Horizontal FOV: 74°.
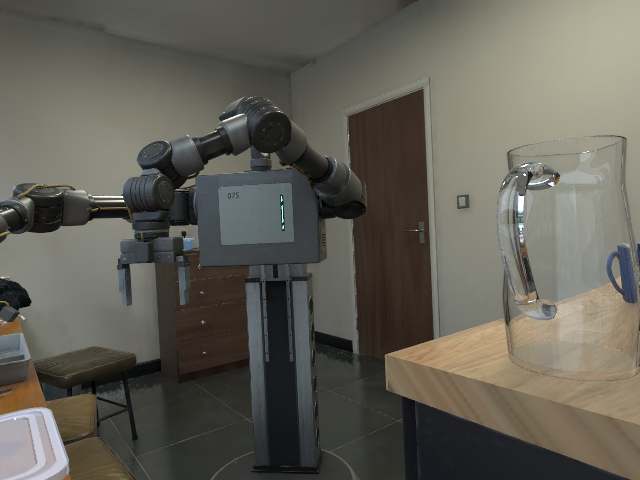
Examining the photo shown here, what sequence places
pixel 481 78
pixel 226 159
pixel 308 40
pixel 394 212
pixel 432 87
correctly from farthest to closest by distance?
pixel 226 159, pixel 308 40, pixel 394 212, pixel 432 87, pixel 481 78

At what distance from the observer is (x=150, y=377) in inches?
126.96

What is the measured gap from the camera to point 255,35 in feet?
10.900

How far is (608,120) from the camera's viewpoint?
6.751ft

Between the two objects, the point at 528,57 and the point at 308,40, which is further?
the point at 308,40

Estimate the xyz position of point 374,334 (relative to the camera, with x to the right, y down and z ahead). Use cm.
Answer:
(43.9, 76.1, 342.0)

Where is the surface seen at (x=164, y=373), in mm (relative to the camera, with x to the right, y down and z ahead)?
(-1209, 1038, 3304)

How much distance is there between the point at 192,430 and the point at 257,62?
120.51 inches

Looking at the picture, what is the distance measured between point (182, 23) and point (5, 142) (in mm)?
1446

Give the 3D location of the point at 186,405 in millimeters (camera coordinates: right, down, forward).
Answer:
(-834, 1034, 2656)

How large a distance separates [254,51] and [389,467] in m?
3.251

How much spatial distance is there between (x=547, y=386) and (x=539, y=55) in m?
2.450

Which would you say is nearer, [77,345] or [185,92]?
[77,345]

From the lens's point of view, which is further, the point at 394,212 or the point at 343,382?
the point at 394,212

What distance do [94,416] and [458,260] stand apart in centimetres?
217.4

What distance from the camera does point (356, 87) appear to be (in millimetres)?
3438

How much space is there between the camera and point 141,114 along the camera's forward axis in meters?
3.309

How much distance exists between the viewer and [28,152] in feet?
9.394

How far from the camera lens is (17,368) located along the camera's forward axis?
0.922 metres

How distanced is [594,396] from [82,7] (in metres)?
3.476

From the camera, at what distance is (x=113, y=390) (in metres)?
2.984

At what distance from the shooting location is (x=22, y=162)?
2842 millimetres

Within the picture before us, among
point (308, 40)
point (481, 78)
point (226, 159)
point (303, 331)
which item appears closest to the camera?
point (303, 331)
